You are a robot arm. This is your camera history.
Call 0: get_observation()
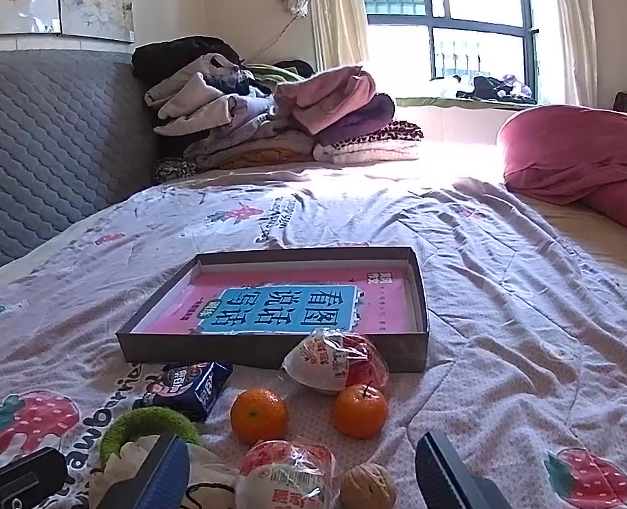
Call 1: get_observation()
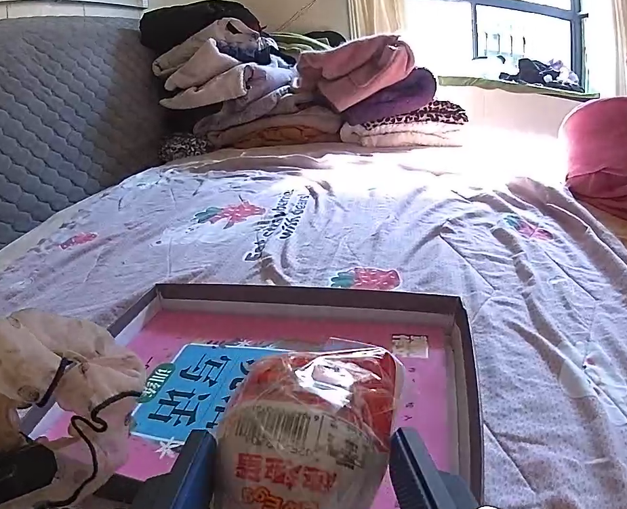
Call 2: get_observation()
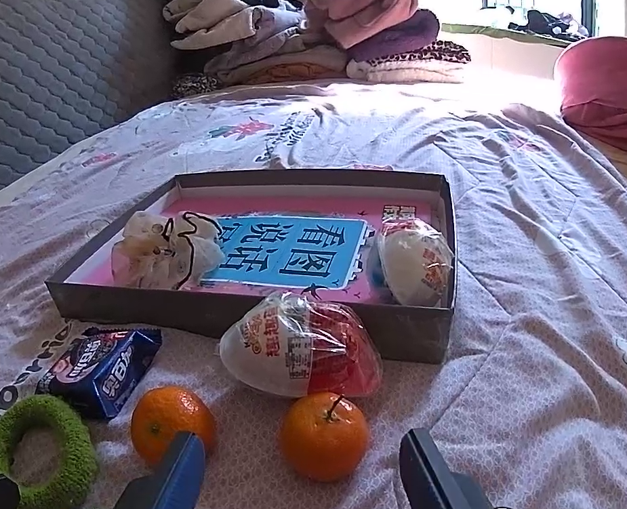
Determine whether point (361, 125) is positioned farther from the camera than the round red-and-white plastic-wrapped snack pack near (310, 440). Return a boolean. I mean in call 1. true
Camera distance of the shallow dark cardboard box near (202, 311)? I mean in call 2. 0.249 m from the camera.
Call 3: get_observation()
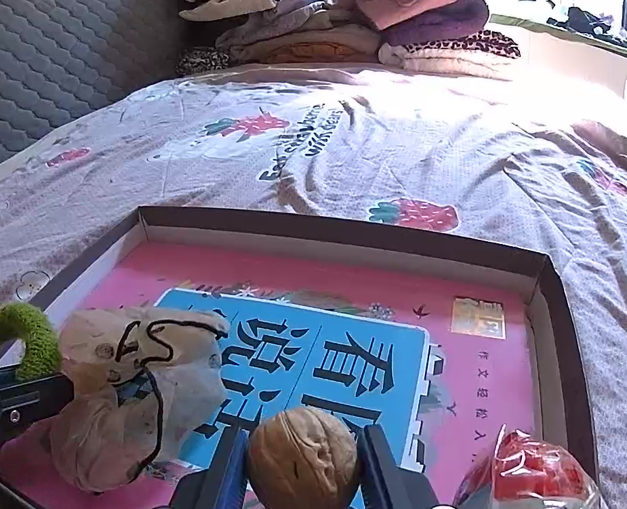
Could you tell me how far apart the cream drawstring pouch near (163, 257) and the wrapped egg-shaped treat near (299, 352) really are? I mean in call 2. Looks like 0.160 m.
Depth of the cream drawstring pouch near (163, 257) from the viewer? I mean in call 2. About 0.294 m from the camera.
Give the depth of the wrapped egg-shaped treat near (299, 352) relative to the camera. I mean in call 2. Somewhere near 0.180 m.
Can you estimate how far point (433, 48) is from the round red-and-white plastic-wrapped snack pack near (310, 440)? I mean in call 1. Estimated: 3.423 m.
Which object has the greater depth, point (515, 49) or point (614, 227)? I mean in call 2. Point (515, 49) is the more distant one.
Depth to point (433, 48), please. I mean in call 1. Its depth is about 2.912 m.
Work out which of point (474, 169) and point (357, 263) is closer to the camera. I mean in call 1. Point (357, 263) is in front.
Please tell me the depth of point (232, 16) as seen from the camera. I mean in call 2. The camera is 1.206 m from point (232, 16).
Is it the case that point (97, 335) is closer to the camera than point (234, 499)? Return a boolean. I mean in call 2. false
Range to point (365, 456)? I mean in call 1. It's about 0.098 m away.
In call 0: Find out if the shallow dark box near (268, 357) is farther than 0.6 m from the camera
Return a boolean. false
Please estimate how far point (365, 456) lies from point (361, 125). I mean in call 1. Roughly 1.177 m in a straight line.
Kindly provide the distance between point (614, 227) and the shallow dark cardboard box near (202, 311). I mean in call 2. Estimated: 0.406 m.
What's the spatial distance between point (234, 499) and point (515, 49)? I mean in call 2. Looks like 2.998 m.
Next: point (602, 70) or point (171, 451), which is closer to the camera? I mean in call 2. Point (171, 451) is closer.
